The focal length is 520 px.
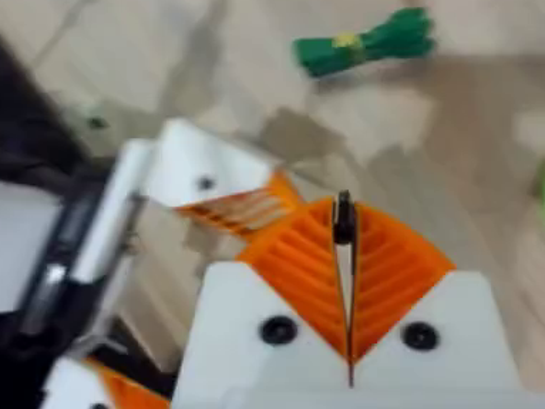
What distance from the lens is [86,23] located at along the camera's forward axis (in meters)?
0.436

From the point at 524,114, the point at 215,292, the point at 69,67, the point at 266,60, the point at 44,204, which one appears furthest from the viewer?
the point at 69,67

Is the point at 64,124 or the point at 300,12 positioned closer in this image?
the point at 300,12

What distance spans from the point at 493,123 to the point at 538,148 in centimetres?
3.8

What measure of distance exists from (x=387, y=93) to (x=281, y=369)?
29.5 cm

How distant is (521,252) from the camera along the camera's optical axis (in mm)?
379

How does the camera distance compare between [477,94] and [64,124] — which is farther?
[64,124]

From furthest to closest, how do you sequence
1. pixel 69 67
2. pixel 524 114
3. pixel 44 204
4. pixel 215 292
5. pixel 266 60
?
pixel 69 67
pixel 266 60
pixel 524 114
pixel 44 204
pixel 215 292

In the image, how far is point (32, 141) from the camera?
0.441 metres

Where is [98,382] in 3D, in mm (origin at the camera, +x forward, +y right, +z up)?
(278, -86, -90)

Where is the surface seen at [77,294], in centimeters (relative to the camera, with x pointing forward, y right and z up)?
(27.4, -9.6, -4.5)

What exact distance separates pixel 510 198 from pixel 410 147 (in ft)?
0.276

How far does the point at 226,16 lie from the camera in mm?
403

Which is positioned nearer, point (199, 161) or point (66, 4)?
point (199, 161)

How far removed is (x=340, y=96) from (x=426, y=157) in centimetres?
8.0

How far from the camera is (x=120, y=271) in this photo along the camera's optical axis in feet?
0.970

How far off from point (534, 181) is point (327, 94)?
16.8 cm

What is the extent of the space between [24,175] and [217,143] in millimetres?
102

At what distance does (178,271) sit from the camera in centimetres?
46.5

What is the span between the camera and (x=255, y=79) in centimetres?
40.8

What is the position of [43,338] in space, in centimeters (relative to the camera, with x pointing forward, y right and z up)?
(27.2, -11.1, -6.5)

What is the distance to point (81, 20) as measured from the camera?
1.434 ft

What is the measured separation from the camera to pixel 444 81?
36.9 centimetres
